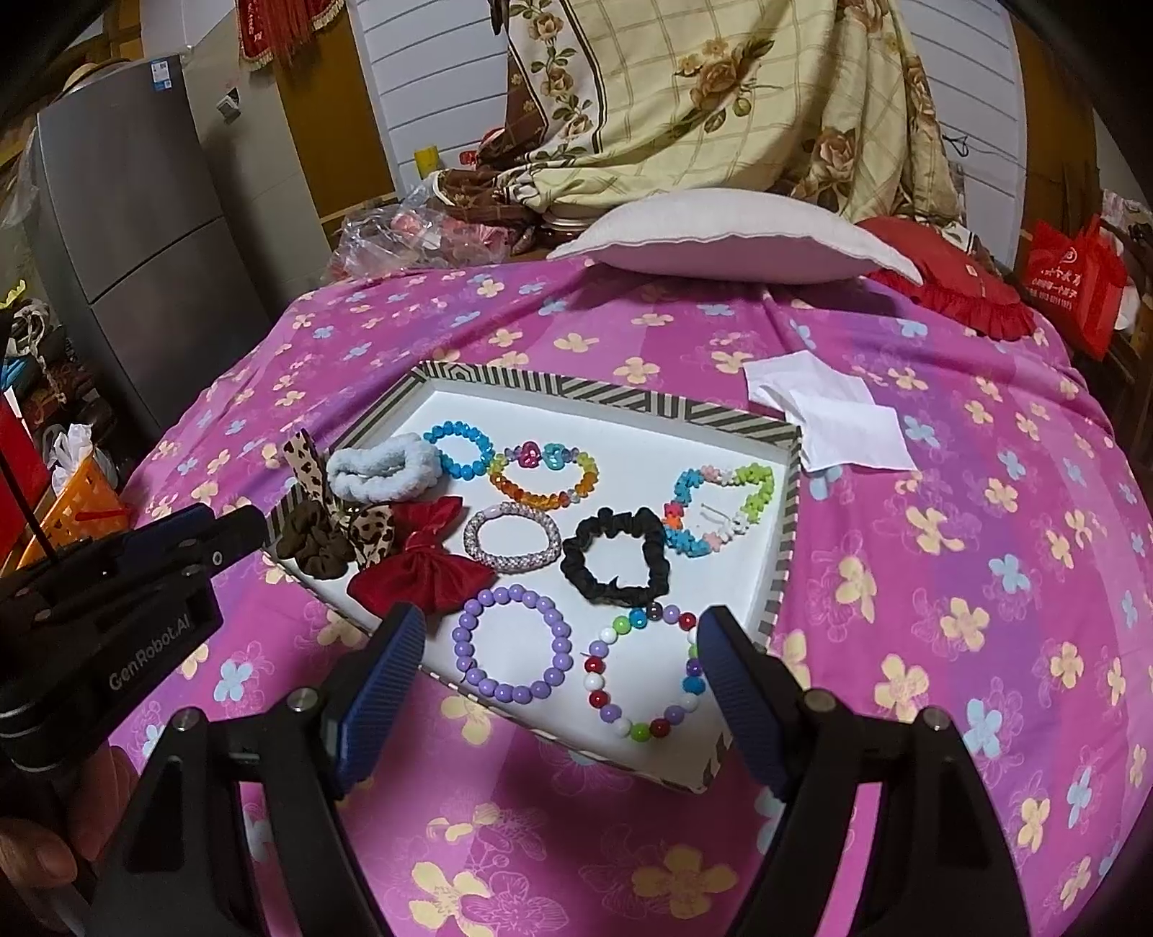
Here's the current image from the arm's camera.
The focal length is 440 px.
**To avoid crossing, the arm entering from the image's left edge should take which object, the black scrunchie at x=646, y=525 or the red bow?**
The red bow.

**Someone told to hand over the right one of the black scrunchie and the red bow, as seen in this photo, gives the black scrunchie. Was that wrong?**
No.

